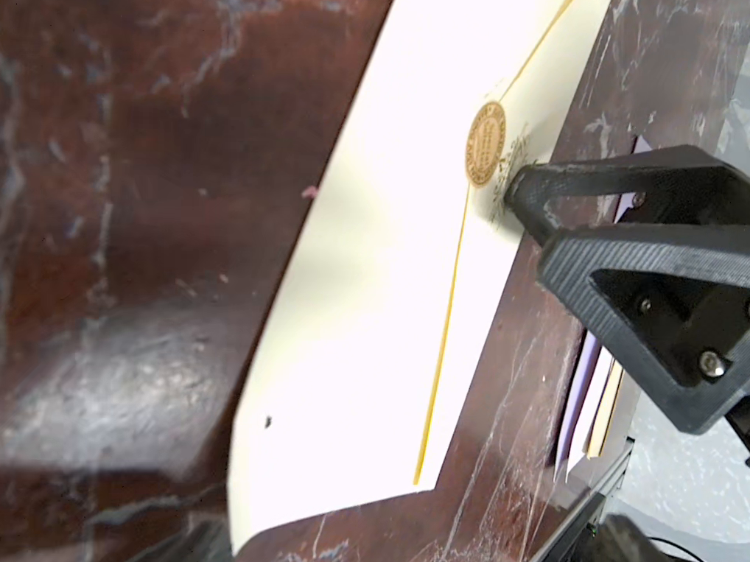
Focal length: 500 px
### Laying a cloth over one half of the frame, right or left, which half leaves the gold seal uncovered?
left

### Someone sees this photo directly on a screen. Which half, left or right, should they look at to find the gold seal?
right

